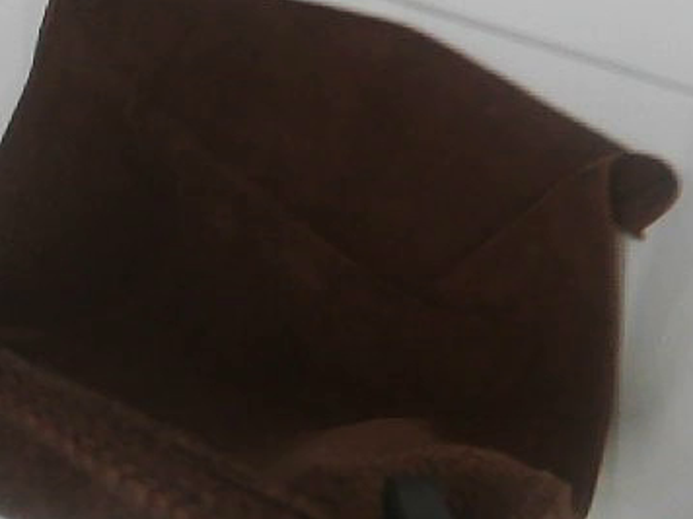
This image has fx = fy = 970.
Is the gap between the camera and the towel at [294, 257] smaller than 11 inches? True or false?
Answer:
false
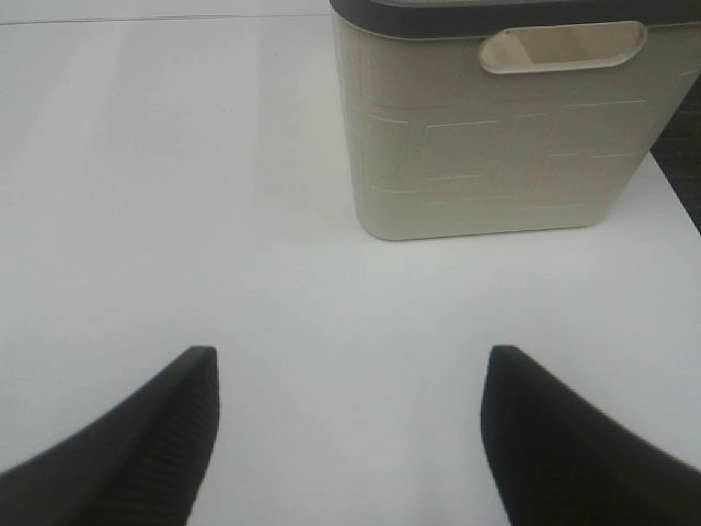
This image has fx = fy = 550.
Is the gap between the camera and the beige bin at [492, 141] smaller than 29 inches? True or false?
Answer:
true
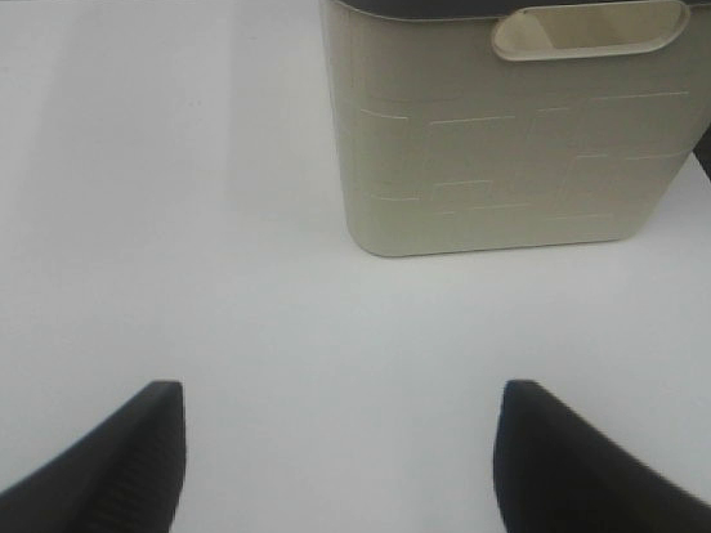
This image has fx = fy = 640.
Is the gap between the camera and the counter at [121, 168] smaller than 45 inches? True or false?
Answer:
true
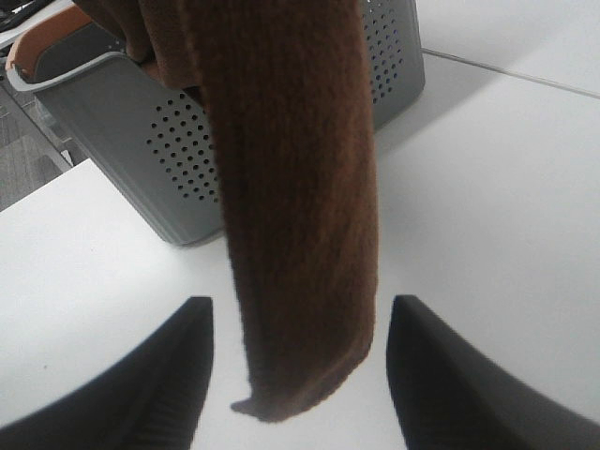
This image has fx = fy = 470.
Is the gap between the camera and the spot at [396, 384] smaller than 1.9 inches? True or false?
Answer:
false
